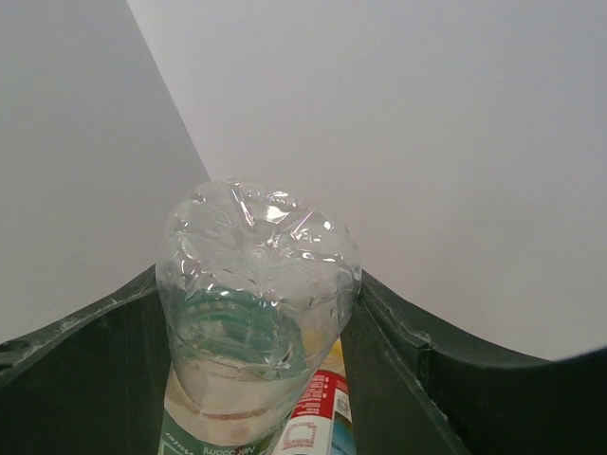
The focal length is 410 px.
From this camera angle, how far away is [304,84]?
0.348 meters

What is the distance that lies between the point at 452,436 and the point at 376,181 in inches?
12.21

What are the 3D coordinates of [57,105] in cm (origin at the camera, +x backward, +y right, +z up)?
(-33.3, -21.3, 10.6)

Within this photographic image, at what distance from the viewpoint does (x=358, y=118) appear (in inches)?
13.37

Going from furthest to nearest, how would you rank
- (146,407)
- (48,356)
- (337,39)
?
1. (337,39)
2. (146,407)
3. (48,356)

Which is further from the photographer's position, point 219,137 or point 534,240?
point 219,137

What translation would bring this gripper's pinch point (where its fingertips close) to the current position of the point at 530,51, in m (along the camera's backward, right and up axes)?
(-0.111, 0.154, 0.124)

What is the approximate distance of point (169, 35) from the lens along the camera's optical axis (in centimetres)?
39.2

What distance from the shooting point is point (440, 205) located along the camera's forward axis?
13.50 inches

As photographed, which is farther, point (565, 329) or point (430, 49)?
point (565, 329)

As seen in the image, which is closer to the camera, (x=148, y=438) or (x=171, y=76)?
(x=148, y=438)

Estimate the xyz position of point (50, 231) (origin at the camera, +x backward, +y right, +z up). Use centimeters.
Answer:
(-33.3, -21.9, -0.4)

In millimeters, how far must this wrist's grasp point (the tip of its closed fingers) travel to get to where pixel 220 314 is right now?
35

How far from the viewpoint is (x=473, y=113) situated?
292 millimetres

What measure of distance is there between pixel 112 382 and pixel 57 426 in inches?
0.88

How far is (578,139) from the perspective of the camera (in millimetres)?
269

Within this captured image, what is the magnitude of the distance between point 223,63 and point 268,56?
2.11 inches

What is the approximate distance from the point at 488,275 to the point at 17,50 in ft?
1.400

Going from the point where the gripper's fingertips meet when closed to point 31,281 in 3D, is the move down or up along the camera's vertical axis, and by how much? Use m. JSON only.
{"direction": "down", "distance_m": 0.028}

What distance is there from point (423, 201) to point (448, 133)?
0.064 metres

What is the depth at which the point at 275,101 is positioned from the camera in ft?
1.221

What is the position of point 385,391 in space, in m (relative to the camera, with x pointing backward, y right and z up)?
(-0.099, 0.019, -0.039)

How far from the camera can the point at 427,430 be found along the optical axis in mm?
75

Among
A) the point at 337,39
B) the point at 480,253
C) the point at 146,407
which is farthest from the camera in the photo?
the point at 480,253

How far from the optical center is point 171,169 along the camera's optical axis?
0.428m

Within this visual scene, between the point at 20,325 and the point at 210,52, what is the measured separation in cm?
29.4

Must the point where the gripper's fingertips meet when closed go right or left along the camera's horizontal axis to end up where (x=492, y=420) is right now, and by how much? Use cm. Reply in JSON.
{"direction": "right", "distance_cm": 4.2}
